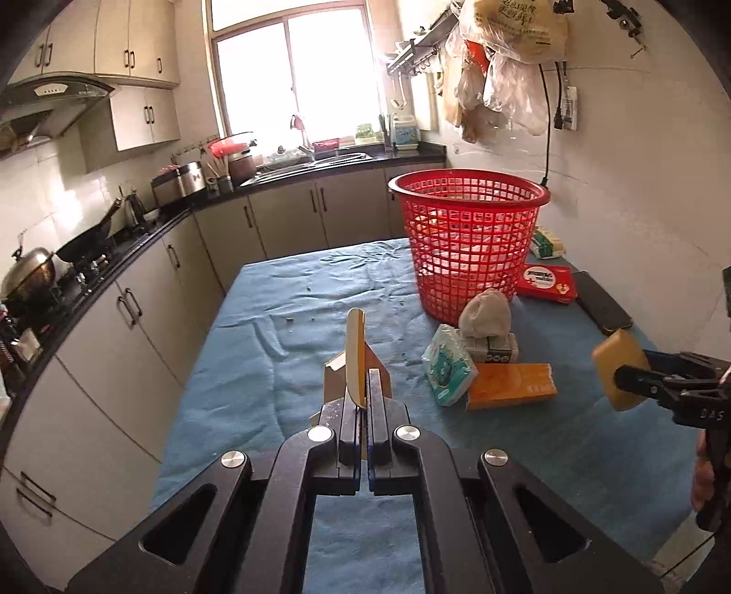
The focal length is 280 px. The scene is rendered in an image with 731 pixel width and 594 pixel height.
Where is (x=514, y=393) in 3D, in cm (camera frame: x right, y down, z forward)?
(15.1, 8.9, 24.3)

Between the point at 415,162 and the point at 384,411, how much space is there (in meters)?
1.481

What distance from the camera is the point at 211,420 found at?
10.92 inches

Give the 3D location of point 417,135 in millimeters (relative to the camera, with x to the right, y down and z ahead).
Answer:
(344, -1093, 1557)

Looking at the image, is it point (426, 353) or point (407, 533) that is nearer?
point (407, 533)

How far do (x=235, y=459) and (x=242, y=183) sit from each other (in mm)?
1679

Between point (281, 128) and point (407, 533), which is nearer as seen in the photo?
point (407, 533)

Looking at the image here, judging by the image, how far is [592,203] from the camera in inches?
18.37

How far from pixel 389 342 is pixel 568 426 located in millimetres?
245

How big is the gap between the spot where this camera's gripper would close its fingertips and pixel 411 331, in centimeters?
25.2

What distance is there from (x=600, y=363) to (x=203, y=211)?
168.0 centimetres

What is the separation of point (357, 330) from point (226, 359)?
32.0cm

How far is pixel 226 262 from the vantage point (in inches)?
59.71

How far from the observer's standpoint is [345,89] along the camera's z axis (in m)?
1.508

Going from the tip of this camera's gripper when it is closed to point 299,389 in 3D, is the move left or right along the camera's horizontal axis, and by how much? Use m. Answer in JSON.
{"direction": "left", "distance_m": 0.076}

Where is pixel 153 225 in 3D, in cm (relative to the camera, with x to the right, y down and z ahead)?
(-109.1, -40.9, 111.5)

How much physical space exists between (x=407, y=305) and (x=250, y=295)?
289mm

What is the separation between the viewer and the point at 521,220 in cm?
25.6

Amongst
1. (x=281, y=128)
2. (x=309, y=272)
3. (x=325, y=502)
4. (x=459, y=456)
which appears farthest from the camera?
(x=281, y=128)

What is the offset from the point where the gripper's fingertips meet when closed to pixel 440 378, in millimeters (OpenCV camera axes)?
(80, 41, 147)

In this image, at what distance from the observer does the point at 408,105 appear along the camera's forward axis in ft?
4.727

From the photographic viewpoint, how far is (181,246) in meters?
1.181

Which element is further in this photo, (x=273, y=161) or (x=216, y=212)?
(x=273, y=161)

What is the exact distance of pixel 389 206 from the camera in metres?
1.442

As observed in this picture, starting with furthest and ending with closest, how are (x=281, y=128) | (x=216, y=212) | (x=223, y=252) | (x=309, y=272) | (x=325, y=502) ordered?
1. (x=281, y=128)
2. (x=223, y=252)
3. (x=216, y=212)
4. (x=309, y=272)
5. (x=325, y=502)

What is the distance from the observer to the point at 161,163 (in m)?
1.499

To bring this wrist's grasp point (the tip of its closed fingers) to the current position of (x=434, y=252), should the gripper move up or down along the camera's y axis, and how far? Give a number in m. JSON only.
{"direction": "up", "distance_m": 0.096}
